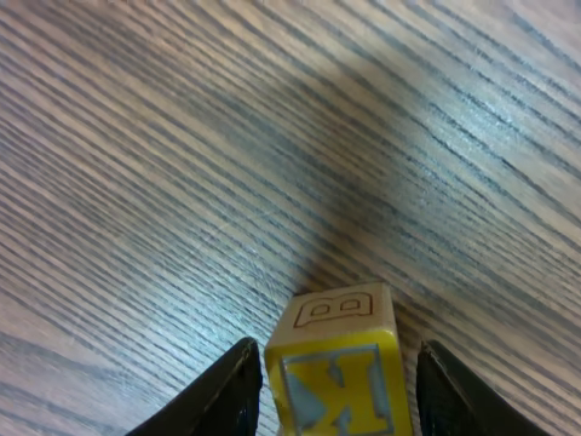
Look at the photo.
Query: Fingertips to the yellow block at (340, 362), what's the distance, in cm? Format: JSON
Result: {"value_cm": 1}
